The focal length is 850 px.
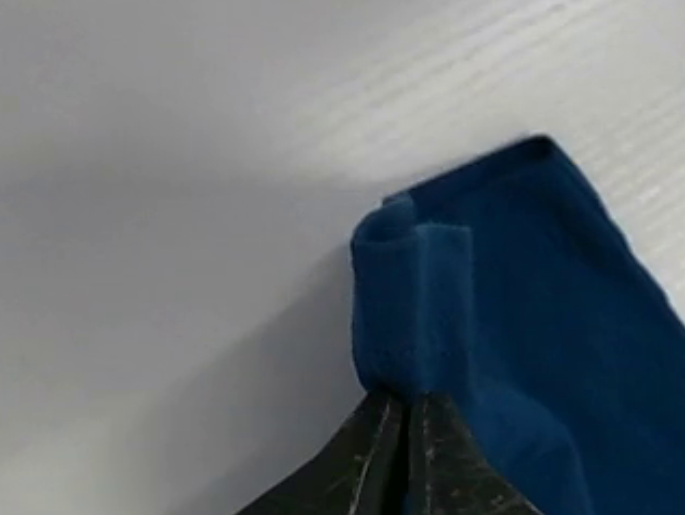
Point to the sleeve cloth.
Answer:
(467, 325)

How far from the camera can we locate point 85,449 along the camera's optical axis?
0.23 metres

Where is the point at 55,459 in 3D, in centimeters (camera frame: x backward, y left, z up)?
(-22.7, 7.4, -5.3)

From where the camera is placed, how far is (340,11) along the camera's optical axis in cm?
24.0

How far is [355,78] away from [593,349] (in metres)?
0.10

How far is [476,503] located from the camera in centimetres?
8.9

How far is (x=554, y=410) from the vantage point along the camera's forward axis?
0.23 meters

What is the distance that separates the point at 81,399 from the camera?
0.23 m

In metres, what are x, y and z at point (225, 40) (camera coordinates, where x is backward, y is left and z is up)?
(-0.236, 0.031, 0.058)

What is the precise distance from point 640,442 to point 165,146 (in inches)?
6.19

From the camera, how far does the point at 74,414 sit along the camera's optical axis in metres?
0.23

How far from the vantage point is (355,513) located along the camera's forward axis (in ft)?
0.29

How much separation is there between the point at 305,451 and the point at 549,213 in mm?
96

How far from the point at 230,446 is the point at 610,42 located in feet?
0.53

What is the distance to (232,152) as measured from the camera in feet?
0.77
